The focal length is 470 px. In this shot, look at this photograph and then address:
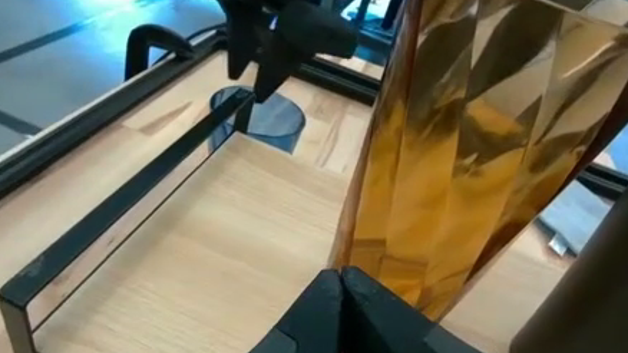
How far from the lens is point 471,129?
15.4 centimetres

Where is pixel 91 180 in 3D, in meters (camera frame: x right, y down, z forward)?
(-0.225, 0.004, 0.459)

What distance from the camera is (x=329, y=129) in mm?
681

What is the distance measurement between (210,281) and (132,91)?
0.445 metres

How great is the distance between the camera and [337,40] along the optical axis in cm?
36.5

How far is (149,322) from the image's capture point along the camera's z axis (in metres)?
0.194

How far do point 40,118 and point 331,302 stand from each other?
6.744 feet

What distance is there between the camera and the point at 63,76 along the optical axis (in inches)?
82.09

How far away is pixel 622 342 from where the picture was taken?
182mm

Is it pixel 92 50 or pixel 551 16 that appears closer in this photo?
pixel 551 16

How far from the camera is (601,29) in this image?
128mm

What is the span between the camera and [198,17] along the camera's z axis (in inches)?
120.56

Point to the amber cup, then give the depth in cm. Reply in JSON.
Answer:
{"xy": [491, 159], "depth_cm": 15.7}

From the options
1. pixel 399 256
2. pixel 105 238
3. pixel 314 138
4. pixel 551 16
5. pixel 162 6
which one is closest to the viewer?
pixel 551 16

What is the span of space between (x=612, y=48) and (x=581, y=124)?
2.5 cm

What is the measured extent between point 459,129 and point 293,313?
0.328 ft

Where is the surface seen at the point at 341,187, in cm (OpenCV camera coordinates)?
(1.9, 0.8, 31.7)

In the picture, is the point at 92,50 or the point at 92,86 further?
the point at 92,50
